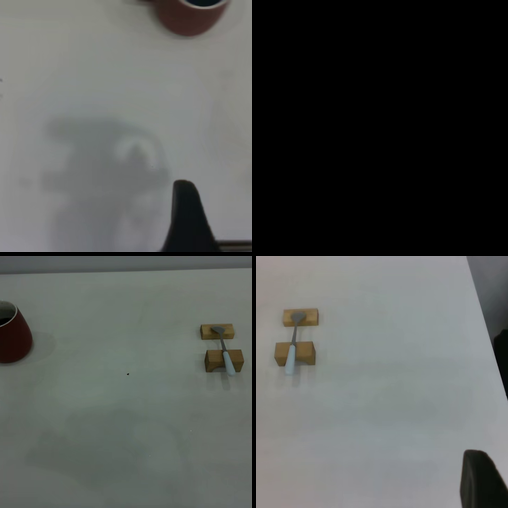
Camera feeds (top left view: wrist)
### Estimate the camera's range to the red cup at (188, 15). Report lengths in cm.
Around 37 centimeters.

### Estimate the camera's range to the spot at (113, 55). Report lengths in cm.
Around 44 centimeters.

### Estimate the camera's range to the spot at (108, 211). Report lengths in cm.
Around 43 centimeters.

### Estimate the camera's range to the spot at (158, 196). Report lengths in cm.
Around 43 centimeters.

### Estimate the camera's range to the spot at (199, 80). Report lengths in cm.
Around 44 centimeters.

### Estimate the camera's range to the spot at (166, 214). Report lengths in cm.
Around 43 centimeters.

